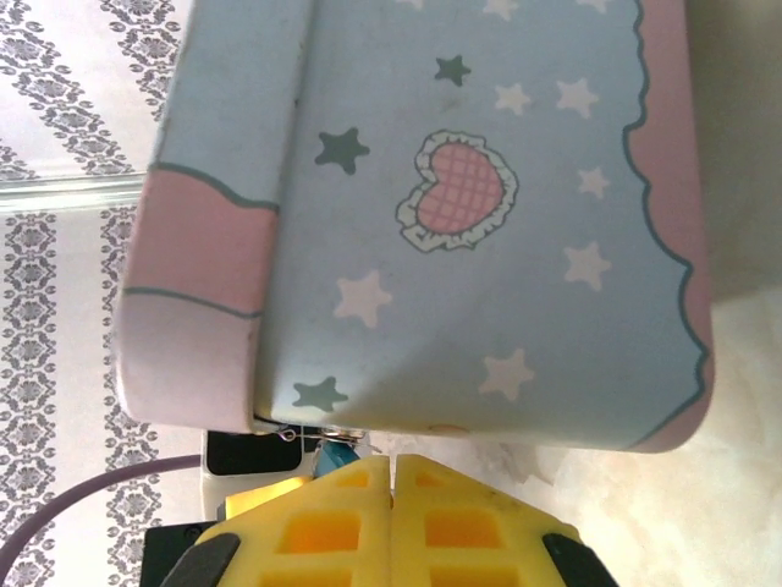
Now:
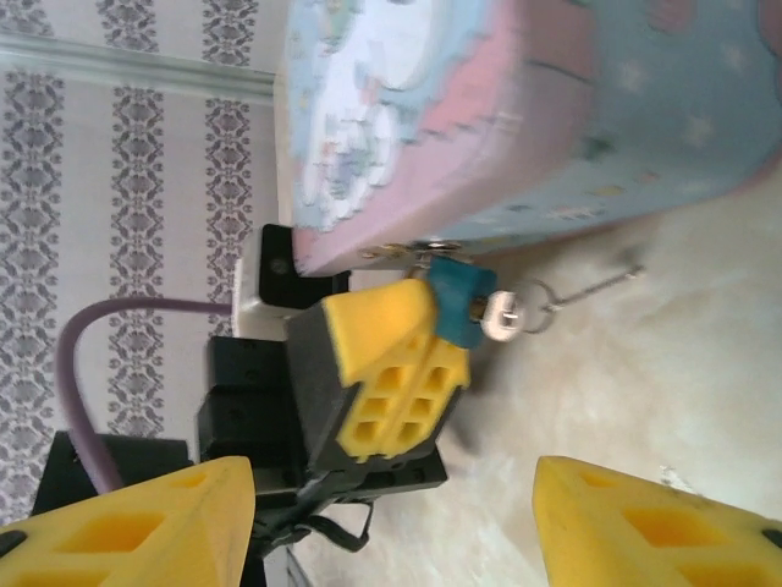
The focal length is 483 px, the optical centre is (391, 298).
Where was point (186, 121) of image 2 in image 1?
hidden
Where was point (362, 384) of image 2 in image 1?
out of view
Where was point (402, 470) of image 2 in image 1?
out of view
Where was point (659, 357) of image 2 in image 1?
out of view
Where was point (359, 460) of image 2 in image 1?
out of view
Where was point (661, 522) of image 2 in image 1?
on the gripper
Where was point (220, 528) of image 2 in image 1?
on the gripper
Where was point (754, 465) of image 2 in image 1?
out of view
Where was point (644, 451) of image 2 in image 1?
out of view
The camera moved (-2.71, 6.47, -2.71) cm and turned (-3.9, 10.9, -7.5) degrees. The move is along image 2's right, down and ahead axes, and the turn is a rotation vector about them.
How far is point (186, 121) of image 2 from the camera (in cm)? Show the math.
Same point in image 1: hidden, so can't triangulate
Depth ≈ 76.5 cm
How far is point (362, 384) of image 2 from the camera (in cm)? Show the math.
Same point in image 1: out of view, so can't triangulate
Depth ≈ 15.1 cm
